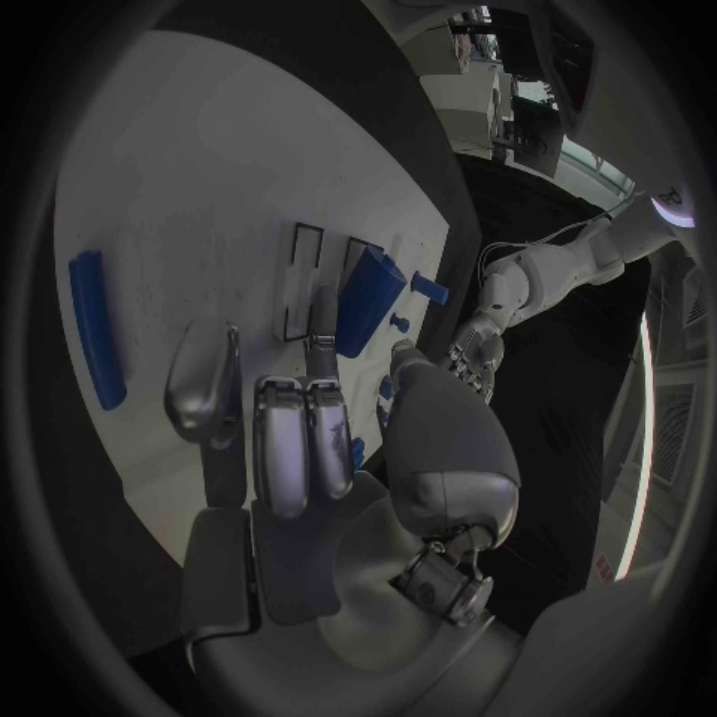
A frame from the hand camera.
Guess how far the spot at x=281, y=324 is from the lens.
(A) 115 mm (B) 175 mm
A
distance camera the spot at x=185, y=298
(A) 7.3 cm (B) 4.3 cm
A
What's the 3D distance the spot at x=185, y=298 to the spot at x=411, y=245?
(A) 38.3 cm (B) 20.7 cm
B
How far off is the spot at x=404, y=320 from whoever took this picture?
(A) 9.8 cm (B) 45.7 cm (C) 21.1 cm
C
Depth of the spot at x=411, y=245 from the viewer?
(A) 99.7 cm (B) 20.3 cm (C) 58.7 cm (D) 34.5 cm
B
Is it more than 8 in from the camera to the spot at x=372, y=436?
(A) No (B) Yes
B
